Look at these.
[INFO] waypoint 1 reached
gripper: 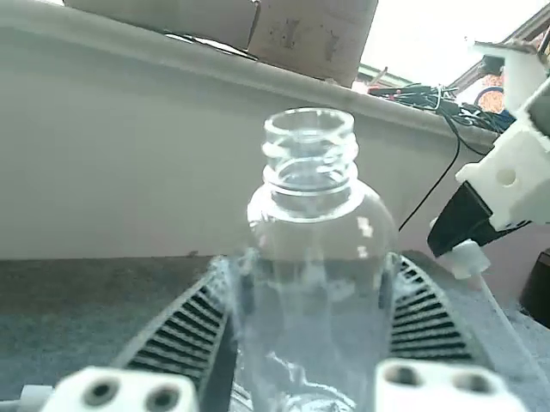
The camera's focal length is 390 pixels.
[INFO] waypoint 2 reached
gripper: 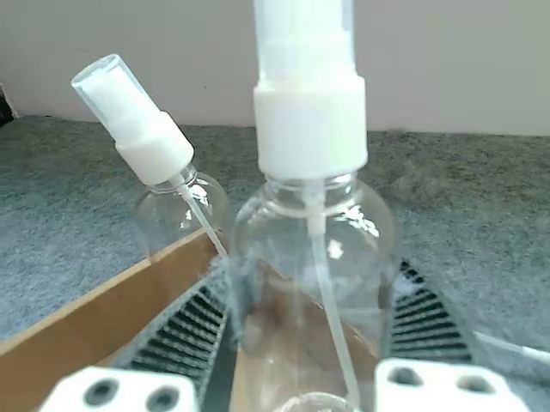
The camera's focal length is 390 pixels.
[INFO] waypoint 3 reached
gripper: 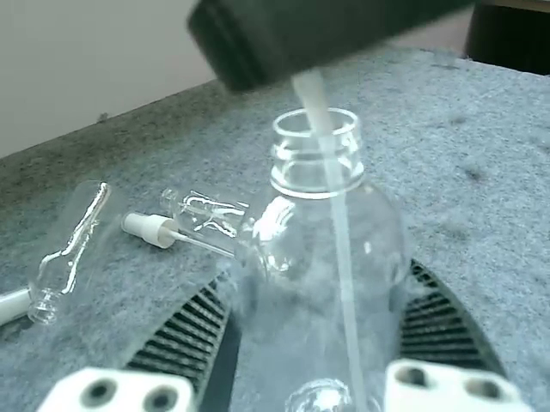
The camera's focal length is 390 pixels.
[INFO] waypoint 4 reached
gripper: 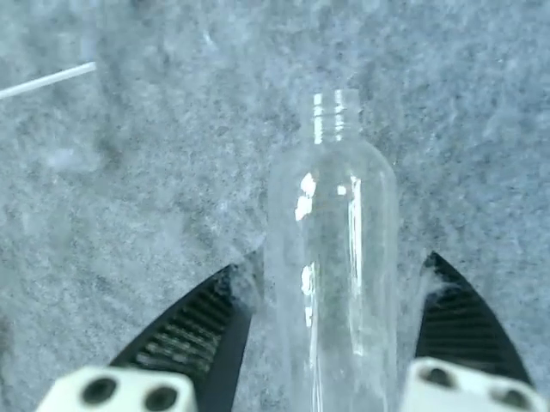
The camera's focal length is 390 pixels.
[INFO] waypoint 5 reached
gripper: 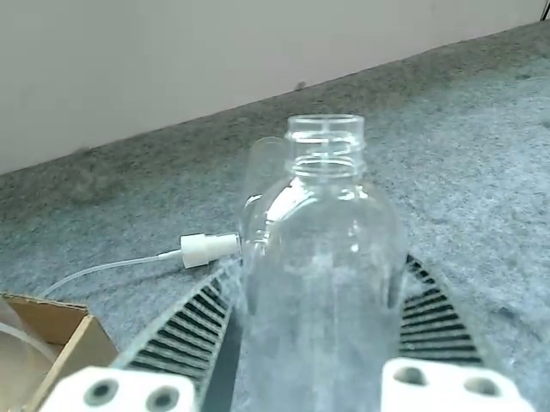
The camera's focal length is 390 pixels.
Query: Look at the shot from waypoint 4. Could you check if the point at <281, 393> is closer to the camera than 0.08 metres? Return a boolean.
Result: False
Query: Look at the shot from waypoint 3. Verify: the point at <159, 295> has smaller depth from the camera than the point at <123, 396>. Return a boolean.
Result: False
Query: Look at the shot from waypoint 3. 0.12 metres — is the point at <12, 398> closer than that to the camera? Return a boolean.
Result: False
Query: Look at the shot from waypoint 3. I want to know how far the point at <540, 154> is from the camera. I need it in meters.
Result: 0.375
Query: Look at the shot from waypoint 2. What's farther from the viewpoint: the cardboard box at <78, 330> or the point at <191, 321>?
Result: cardboard box at <78, 330>
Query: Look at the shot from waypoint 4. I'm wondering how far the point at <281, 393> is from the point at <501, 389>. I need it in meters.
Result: 0.130
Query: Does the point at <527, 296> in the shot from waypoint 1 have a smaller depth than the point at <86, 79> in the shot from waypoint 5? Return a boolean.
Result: False
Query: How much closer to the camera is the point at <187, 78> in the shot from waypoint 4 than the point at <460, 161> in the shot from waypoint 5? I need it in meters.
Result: 0.189
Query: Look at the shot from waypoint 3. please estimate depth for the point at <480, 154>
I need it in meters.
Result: 0.380
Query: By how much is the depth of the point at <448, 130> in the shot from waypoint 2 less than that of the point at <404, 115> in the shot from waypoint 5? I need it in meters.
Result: 0.063
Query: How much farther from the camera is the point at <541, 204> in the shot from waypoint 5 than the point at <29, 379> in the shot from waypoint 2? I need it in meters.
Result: 0.104
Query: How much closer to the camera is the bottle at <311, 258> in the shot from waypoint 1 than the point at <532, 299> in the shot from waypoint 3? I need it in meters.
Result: 0.144
